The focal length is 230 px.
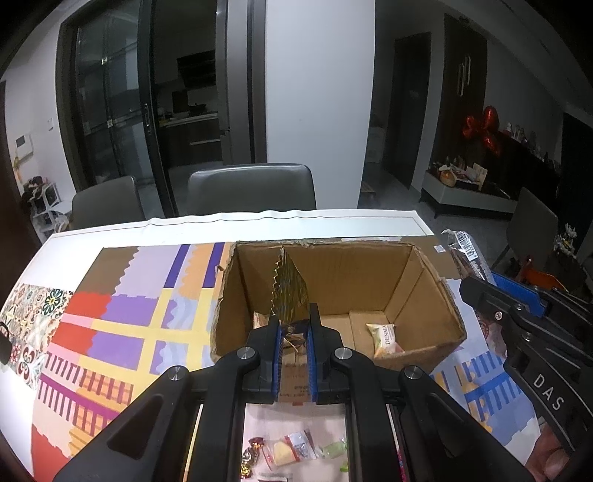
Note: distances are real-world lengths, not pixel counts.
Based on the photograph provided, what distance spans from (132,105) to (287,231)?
1540 mm

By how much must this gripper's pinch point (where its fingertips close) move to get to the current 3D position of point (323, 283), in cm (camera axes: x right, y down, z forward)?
(4.0, 0.7, 17.2)

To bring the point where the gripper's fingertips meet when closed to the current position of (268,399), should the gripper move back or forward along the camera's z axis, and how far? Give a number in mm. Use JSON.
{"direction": "back", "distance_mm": 67}

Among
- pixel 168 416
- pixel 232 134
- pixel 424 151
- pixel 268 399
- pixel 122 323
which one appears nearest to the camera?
pixel 168 416

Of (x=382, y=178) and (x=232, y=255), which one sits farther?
(x=382, y=178)

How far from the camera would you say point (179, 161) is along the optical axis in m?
2.911

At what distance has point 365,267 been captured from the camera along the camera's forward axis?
28.6 cm

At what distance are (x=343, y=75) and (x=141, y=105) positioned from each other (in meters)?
1.217

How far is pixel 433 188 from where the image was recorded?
6.481ft

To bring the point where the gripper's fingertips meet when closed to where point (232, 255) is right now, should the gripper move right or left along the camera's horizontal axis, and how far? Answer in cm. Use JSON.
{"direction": "left", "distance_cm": 6.7}

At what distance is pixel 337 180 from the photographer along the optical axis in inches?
53.72

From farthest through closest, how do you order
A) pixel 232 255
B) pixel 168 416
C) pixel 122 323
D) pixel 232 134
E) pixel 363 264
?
pixel 232 134
pixel 122 323
pixel 363 264
pixel 232 255
pixel 168 416

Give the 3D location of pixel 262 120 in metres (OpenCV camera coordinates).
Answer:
(-0.171, -0.717, 1.091)

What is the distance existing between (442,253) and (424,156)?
2244 millimetres

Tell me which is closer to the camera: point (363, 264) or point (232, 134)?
point (363, 264)

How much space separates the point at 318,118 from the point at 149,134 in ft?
3.463

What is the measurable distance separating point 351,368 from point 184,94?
389.1cm

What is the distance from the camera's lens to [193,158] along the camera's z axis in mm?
2920

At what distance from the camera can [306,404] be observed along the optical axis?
0.817ft

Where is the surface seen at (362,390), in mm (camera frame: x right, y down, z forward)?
(20, 41, 57)

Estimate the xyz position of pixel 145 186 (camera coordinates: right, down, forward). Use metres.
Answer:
(-1.097, -0.489, 1.388)

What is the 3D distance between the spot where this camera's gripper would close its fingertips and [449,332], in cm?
17.9

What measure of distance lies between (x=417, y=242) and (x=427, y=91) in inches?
95.68

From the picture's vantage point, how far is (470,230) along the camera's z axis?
1.913 metres

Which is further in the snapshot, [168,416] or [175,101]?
[175,101]

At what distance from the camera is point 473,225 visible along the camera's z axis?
198.5 centimetres

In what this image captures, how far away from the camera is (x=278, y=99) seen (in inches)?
40.15
